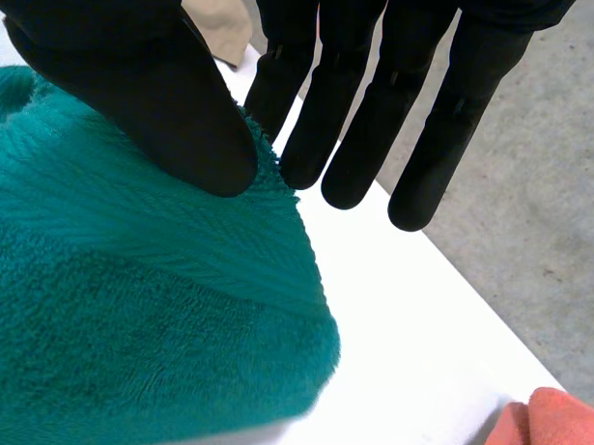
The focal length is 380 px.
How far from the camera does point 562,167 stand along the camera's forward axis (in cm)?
56.3

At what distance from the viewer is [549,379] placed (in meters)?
0.593

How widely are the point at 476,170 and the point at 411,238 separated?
0.511ft

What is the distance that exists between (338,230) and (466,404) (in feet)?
0.810

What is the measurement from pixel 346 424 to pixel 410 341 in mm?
158

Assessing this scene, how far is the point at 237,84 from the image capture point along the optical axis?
63.4 cm

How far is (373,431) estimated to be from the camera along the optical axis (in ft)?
1.032

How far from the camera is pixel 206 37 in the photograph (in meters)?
0.604

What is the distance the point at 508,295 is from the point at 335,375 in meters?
0.440

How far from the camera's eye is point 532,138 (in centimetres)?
57.8

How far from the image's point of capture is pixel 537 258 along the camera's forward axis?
600 millimetres

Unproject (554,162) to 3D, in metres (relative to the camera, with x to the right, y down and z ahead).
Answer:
(0.387, -0.090, 0.567)

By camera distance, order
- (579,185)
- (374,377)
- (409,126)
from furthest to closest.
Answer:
(409,126) → (579,185) → (374,377)

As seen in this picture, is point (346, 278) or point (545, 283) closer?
point (346, 278)

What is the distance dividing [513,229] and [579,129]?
171 millimetres

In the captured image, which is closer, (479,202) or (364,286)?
(364,286)

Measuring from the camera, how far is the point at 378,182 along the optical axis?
73.0cm

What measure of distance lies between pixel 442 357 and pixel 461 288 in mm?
214

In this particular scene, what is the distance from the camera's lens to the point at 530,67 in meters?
0.564

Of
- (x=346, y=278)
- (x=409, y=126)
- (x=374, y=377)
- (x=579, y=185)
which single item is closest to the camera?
(x=374, y=377)

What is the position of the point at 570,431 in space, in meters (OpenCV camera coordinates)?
(0.230, 0.175, 0.320)

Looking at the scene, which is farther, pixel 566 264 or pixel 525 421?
pixel 566 264

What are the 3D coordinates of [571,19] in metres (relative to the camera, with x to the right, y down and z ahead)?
(0.385, -0.285, 0.529)
